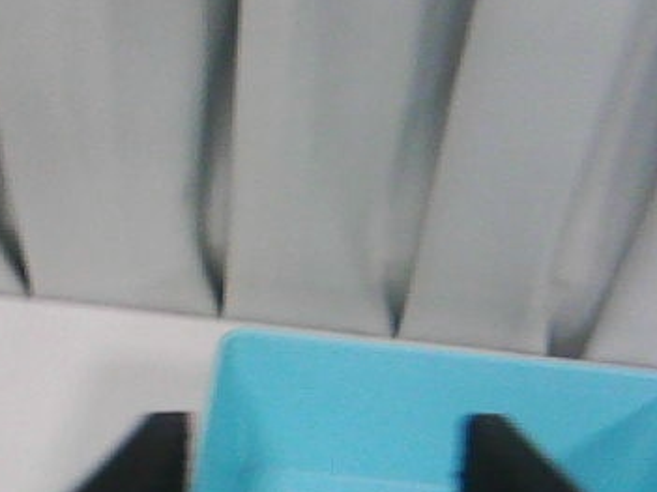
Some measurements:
Question: What is the direct line distance between the spot at [300, 174] and the spot at [92, 451]?
(1) 197 mm (2) 396 mm
Answer: 1

Question: How far away does the spot at [246, 58] sit from the point where this was shot?
(1) 823 mm (2) 466 mm
Answer: 2

Question: the spot at [489, 17] further than 600 mm from cam
(1) No (2) Yes
Answer: 1

Question: Let me know whether the spot at [92, 451] is farther from the camera than 1100 mm.
(1) Yes (2) No
Answer: 2

Question: From where this photo was taken, how far away is the spot at [358, 283]?
(1) 929 mm (2) 581 mm (3) 2374 mm (4) 1485 mm
Answer: 2

Question: Report the depth value at the spot at [508, 120].
(1) 472 mm (2) 235 mm
Answer: 1

